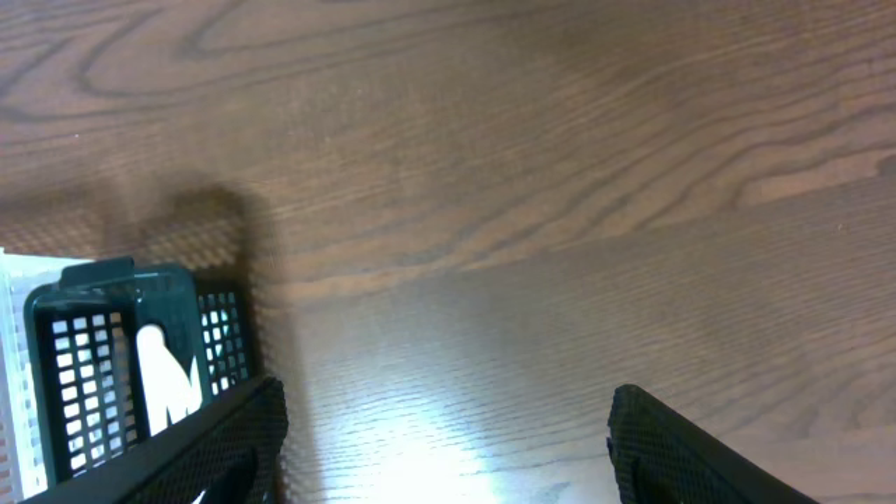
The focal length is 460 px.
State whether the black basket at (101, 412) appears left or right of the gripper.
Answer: Left.
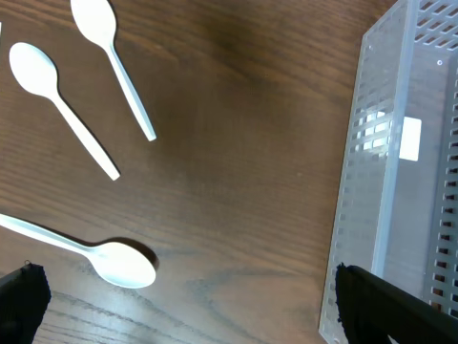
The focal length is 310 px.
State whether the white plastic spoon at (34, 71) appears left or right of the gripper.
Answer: Left.
